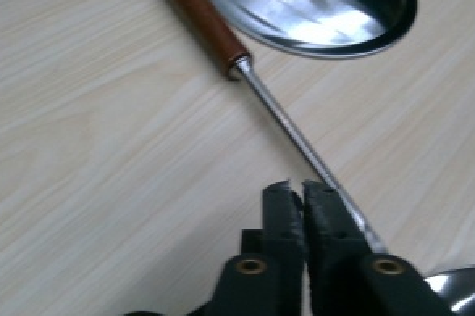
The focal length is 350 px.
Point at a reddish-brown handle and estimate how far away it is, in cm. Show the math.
Pixel: (220, 41)
Edges: (197, 36), (222, 18)
Span in pixels = √((222 − 197)² + (36 − 18)²) = 31 px
Physical span ≈ 1.6 cm
Distance from the camera = focal length × physical span ÷ span in pixels = 350 × 1.6 ÷ 31 = 18.1 cm
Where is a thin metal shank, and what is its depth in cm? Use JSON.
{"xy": [244, 66], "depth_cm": 17.8}
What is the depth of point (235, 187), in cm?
16.4
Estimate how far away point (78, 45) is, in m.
0.189
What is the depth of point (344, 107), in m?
0.193
